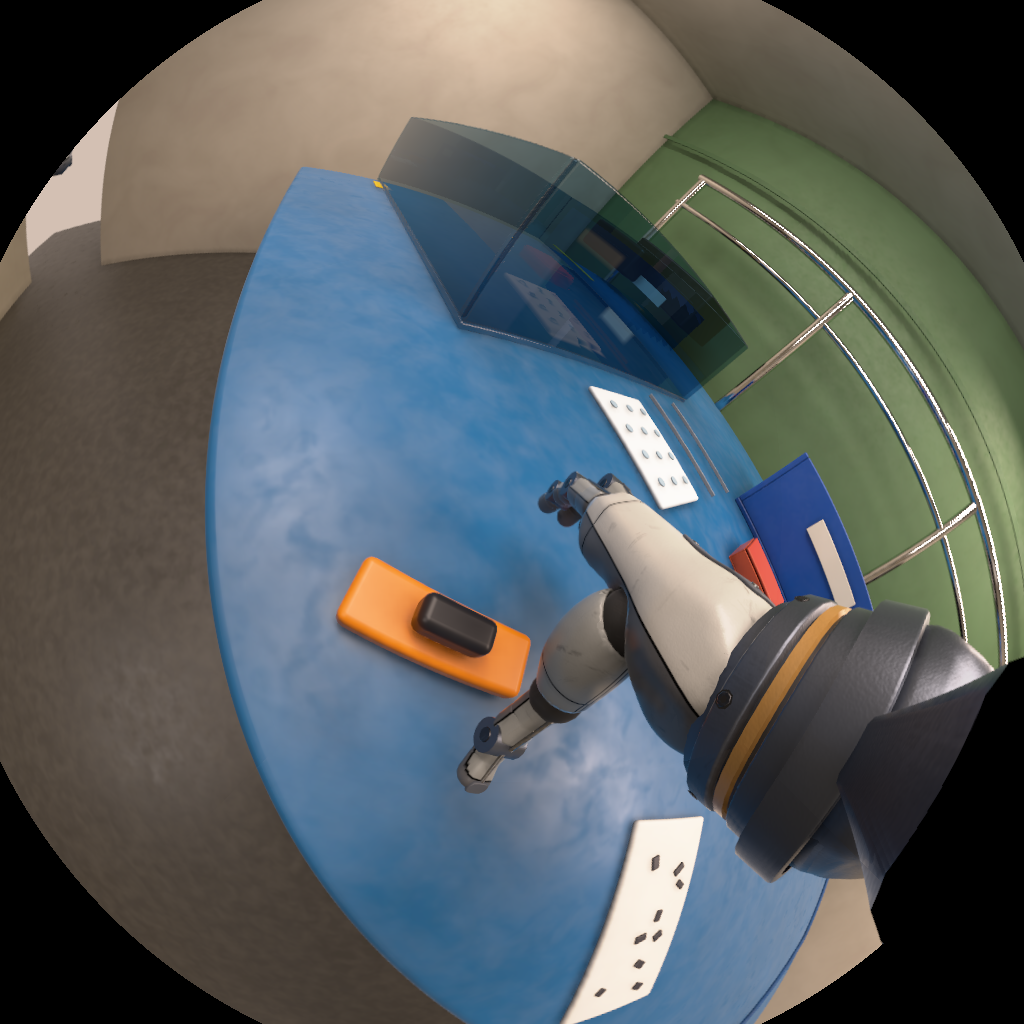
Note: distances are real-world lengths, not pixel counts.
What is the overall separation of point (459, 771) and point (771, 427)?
1960 mm

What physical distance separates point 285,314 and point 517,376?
28.2 centimetres

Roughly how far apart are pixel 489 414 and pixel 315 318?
212 mm

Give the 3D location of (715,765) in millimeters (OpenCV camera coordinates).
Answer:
(39, 49, 45)

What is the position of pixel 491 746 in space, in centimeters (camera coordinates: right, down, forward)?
(-0.8, 9.2, 11.3)

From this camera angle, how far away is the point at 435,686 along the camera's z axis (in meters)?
0.183

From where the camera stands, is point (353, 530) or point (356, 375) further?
point (356, 375)

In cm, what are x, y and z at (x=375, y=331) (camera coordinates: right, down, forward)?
(-14.4, -19.0, 30.7)

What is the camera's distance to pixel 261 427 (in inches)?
7.63

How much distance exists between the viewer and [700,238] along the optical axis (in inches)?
55.67

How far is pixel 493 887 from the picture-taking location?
121 millimetres

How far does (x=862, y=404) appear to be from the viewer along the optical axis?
0.979m

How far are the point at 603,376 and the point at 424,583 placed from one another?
0.522 metres

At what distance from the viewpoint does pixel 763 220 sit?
0.849 meters

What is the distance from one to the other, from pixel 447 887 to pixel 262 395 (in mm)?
357

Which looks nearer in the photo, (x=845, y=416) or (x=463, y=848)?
(x=463, y=848)

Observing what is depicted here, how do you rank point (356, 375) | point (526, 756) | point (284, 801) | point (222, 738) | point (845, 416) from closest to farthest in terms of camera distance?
point (284, 801), point (526, 756), point (356, 375), point (222, 738), point (845, 416)

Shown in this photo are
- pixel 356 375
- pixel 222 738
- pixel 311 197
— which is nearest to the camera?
pixel 356 375

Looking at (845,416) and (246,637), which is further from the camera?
(845,416)

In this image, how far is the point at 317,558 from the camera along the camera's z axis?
0.181m

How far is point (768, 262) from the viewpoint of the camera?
1.160 metres

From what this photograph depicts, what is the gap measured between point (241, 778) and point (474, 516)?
89.2 centimetres

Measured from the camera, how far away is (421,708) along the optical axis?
0.563 ft
